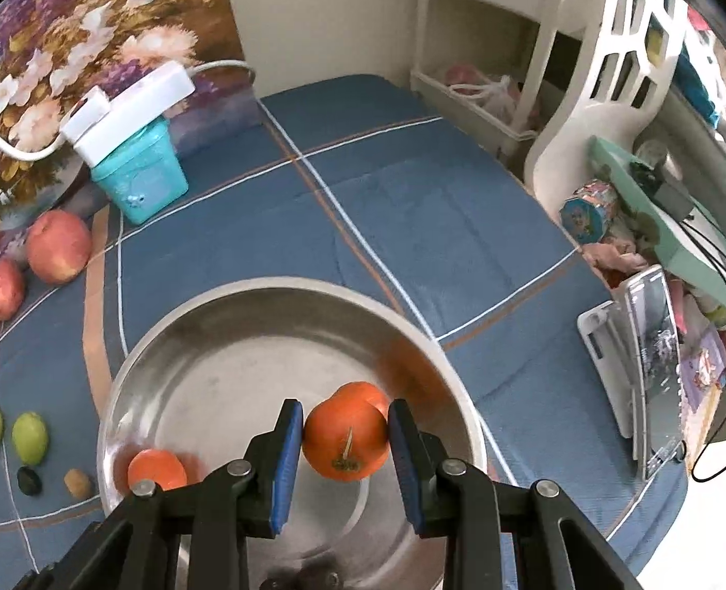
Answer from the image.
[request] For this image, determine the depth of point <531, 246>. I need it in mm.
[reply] About 252 mm
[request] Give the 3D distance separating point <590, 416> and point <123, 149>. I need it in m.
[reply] About 0.434 m
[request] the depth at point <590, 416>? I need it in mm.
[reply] About 182 mm
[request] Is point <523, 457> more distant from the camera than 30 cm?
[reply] No
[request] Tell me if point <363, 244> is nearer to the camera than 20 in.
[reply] Yes
